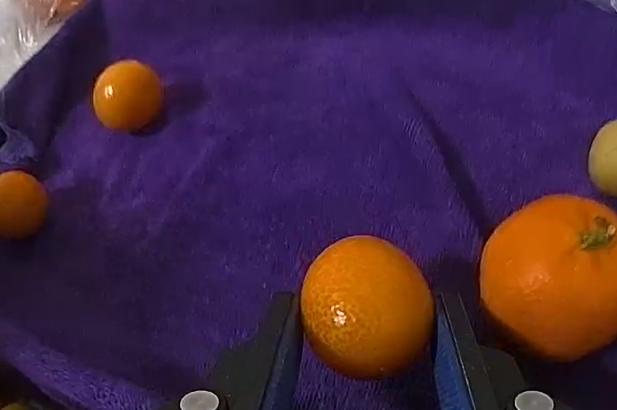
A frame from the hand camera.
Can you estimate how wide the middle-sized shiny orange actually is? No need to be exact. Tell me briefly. For the middle-sized shiny orange, the width is 3 centimetres.
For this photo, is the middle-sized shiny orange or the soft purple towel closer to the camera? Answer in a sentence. Of the middle-sized shiny orange and the soft purple towel, the camera is closer to the middle-sized shiny orange.
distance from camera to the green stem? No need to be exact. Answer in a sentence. Measured from the camera, the green stem is 11 centimetres away.
